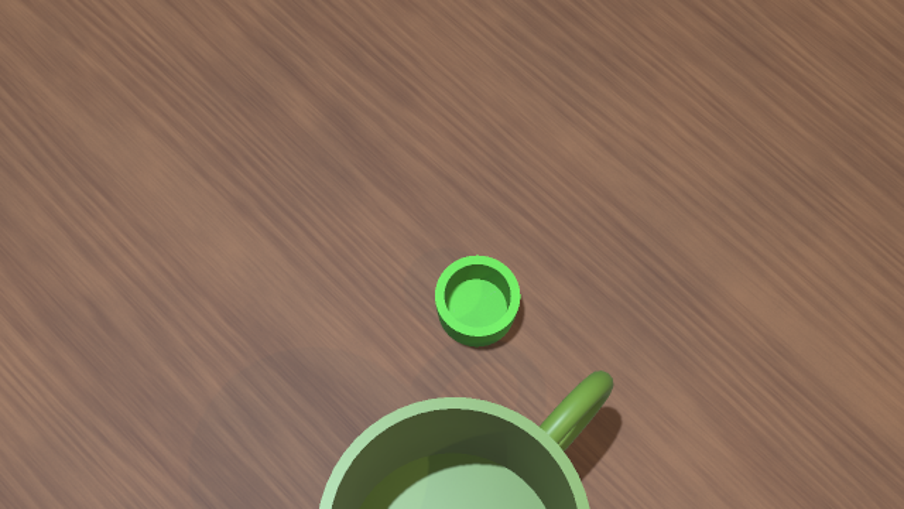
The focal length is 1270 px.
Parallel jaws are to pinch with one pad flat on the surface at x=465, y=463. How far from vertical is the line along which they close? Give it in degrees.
1

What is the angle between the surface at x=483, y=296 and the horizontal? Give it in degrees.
0

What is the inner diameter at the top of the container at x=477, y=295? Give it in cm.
2.9

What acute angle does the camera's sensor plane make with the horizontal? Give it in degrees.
21

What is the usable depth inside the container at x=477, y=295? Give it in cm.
1.7

